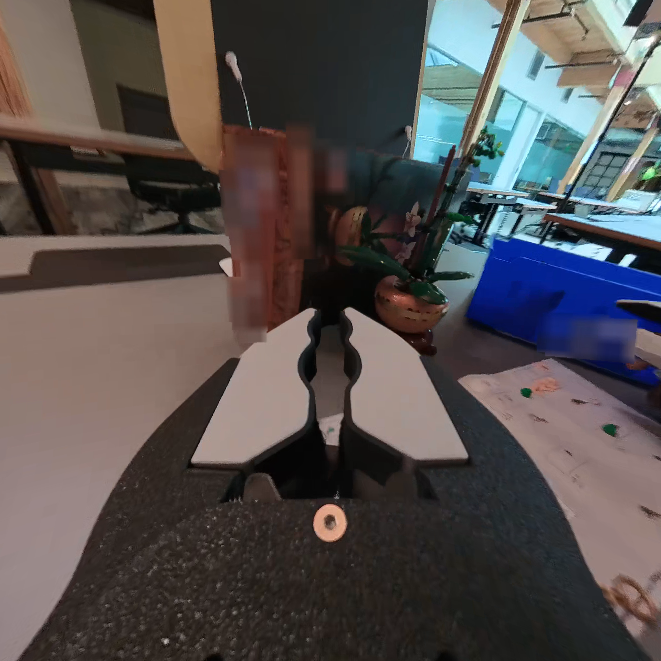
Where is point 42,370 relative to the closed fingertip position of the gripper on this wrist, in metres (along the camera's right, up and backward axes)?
(-0.230, -0.041, -0.077)

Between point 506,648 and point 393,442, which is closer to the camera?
point 506,648

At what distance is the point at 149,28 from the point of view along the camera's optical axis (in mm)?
3953

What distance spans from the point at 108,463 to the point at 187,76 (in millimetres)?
327

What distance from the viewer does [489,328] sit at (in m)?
0.416

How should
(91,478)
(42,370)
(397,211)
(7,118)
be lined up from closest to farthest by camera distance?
(91,478) < (42,370) < (397,211) < (7,118)

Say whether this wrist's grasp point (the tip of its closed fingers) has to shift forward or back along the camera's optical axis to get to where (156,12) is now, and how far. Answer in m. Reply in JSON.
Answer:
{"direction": "forward", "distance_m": 0.088}

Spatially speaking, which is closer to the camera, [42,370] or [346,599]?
[346,599]

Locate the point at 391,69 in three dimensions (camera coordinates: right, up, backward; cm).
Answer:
(8.1, 34.4, -36.6)

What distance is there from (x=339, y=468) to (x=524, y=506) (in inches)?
6.06

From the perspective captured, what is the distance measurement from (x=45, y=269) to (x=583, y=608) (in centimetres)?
51.4

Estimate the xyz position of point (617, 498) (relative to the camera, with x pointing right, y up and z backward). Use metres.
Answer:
(0.217, -0.127, -0.209)

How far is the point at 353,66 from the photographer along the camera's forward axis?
0.336 meters

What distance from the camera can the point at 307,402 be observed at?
0.256ft

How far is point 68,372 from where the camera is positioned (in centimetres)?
22.3

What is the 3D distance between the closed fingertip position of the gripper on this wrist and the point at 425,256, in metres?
0.184

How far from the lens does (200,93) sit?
26.4 centimetres

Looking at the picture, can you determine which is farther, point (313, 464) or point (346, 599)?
point (313, 464)

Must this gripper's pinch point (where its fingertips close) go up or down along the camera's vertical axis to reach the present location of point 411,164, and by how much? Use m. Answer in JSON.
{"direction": "up", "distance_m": 0.162}

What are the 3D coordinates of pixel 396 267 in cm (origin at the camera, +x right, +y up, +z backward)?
(6.6, 6.3, -27.7)

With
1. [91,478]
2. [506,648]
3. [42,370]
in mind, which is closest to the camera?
[506,648]

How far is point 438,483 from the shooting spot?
2.33 inches

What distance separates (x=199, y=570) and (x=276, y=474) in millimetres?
26

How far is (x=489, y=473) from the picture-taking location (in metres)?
0.061

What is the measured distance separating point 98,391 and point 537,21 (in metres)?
6.537

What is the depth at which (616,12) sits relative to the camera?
3.757 metres

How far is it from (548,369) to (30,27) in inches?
233.52
